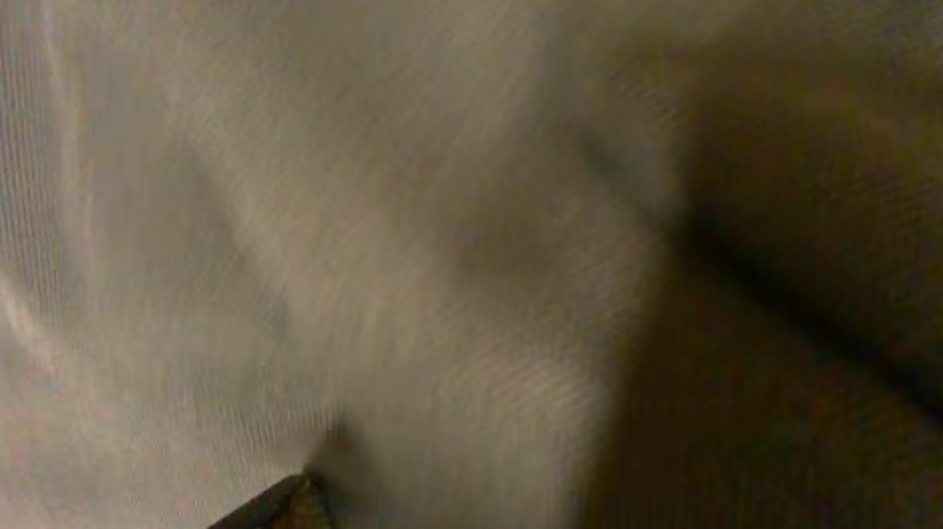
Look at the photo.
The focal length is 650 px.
Operator: How far is the cloth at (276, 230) from the end of the gripper fingers (inches)? Round it. Say it as you would aloud.
Robot: two inches
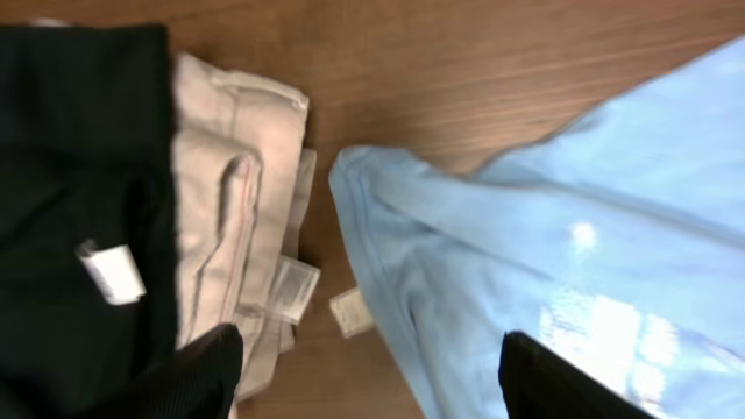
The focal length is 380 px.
Operator: How far is the cloth at (573, 248) from the end of the gripper fingers (inches)? Round it. Say it as you would aloud.
Robot: seven inches
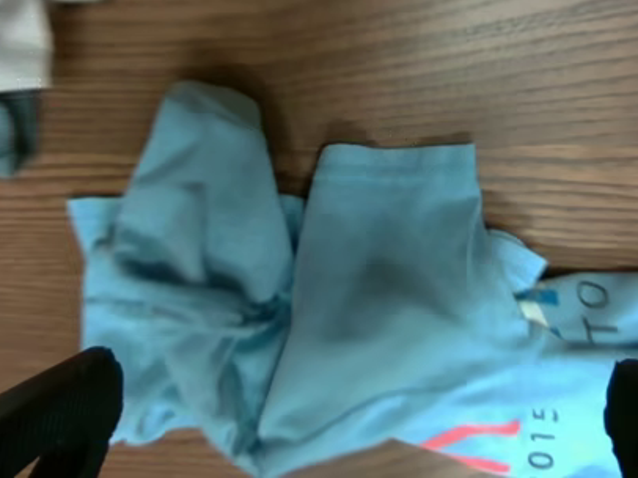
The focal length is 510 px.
Operator: How far is the blue cloth at (315, 327) from the end of the gripper fingers (inches)? Round it. Say it as you would aloud.
Robot: five inches
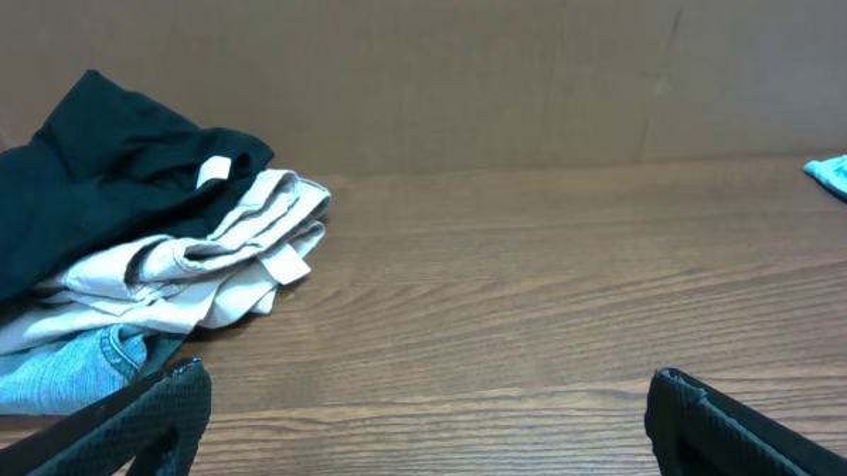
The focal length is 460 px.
Operator: How far is the black garment at (85, 190) from the end of the gripper fingers (inches)? Round it. Say it as you would aloud.
Robot: fourteen inches
